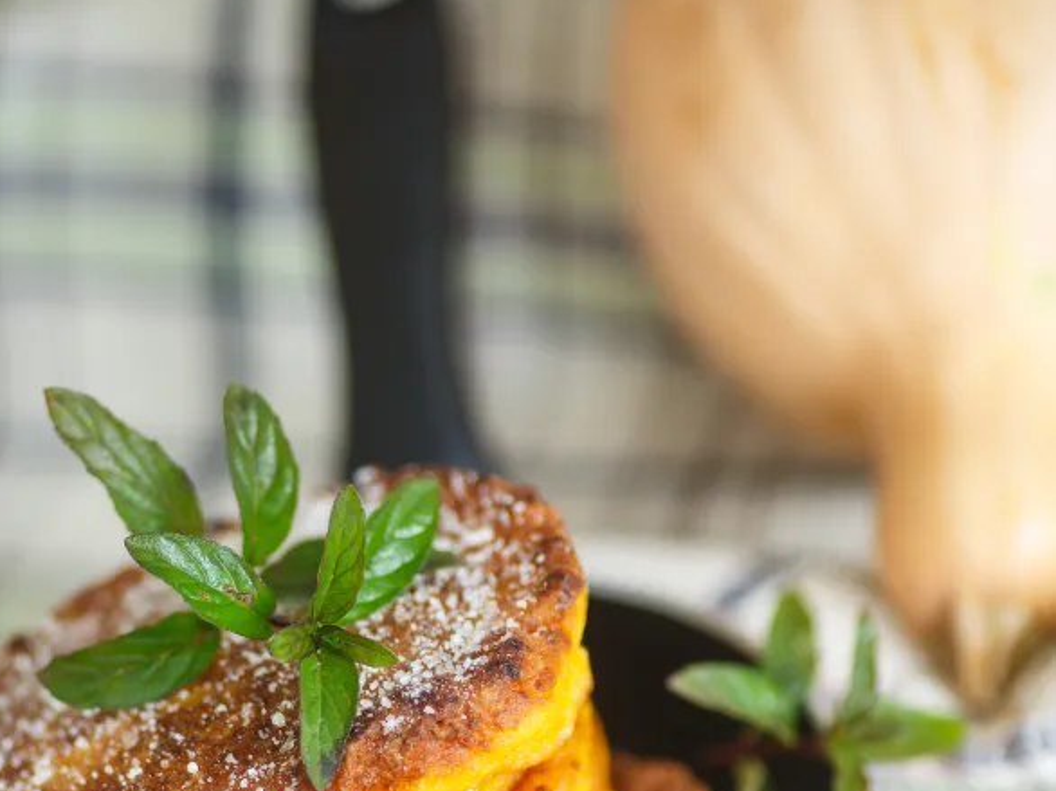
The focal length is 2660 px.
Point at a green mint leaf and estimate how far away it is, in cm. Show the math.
Location: (260, 472)
Edges: (247, 388), (271, 554)
Size in the image = √((271 - 247)² + (554 - 388)²) = 168 px
Real size ≈ 1.9 cm
Distance = focal length × real size / size in the image = 2660 × 1.9 / 168 = 30.1 cm
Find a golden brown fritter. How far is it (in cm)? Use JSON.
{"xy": [233, 768], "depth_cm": 28.3}
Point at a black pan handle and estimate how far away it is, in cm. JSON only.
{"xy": [386, 159], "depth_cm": 44.2}
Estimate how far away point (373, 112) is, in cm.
44.2
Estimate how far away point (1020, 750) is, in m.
0.391
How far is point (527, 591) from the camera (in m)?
0.290
